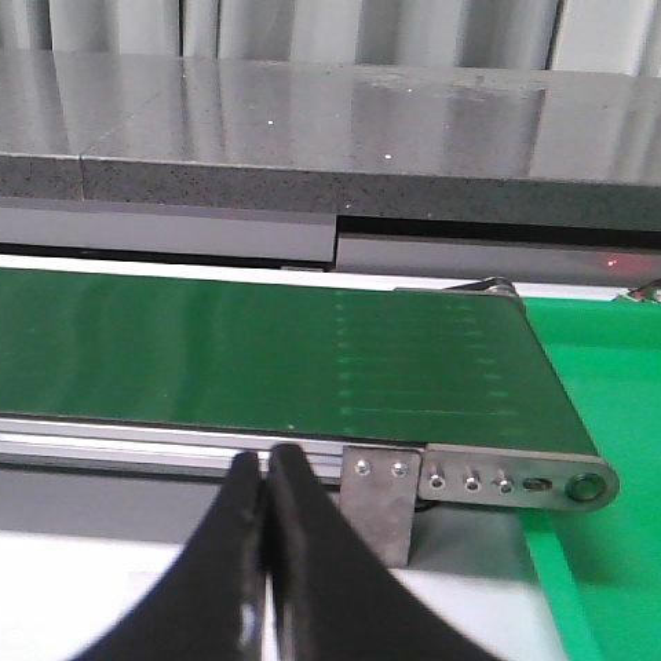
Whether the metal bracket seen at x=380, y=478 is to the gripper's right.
yes
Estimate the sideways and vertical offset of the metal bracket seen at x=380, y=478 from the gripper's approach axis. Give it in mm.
49 right, then 97 down
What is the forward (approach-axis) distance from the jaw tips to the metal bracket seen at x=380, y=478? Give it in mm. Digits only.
150
